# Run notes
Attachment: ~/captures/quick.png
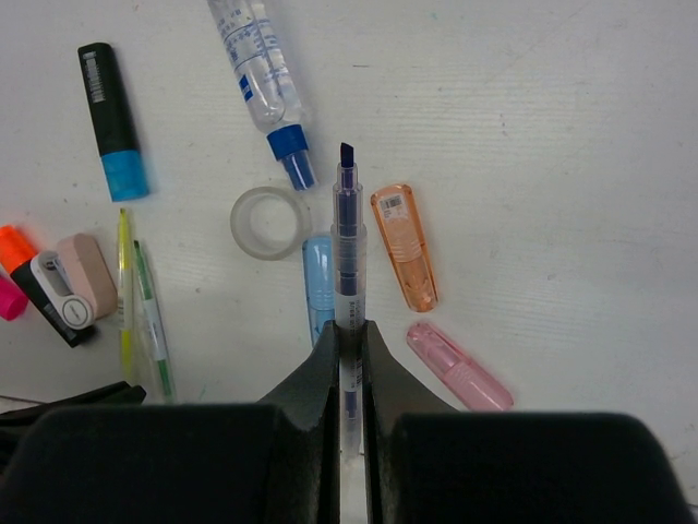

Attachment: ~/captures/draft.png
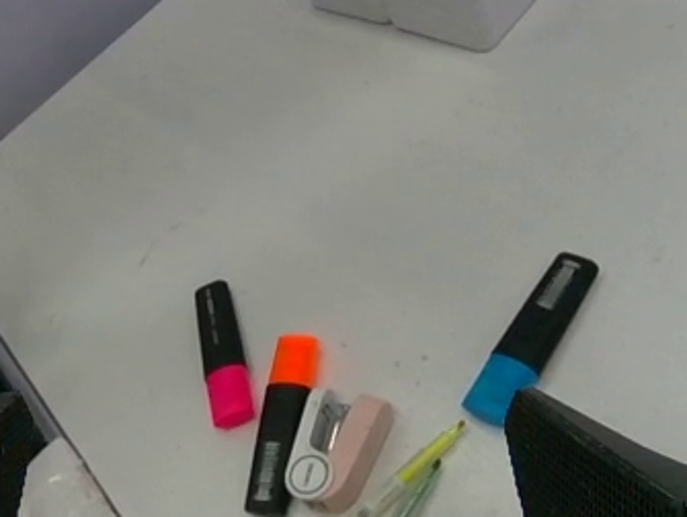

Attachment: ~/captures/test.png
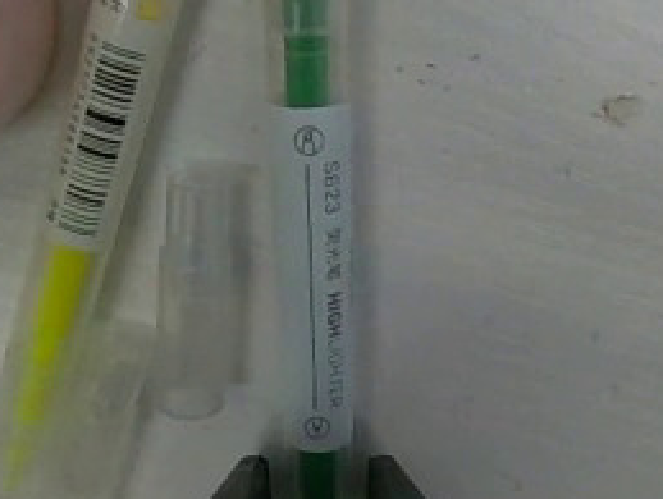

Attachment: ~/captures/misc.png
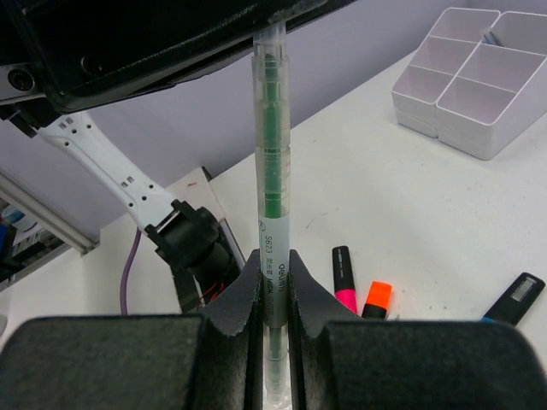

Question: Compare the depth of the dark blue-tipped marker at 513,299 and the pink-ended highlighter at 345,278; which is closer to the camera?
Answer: the dark blue-tipped marker

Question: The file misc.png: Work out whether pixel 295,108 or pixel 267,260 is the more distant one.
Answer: pixel 295,108

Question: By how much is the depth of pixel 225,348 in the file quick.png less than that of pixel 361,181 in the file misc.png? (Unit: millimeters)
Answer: 239mm

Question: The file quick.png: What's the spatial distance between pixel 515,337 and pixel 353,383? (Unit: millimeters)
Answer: 181mm

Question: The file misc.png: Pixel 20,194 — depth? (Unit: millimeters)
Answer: 603mm

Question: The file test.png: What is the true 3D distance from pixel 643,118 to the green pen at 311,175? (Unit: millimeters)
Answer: 41mm

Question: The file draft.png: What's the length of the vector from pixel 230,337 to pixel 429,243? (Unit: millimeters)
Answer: 134mm

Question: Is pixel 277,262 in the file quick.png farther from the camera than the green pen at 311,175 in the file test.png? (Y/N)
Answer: Y

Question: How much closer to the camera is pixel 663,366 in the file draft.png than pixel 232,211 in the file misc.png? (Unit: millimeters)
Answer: 231mm

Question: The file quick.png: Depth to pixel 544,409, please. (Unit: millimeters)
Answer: 293mm

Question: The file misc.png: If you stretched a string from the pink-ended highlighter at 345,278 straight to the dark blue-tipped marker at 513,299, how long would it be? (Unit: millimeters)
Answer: 186mm

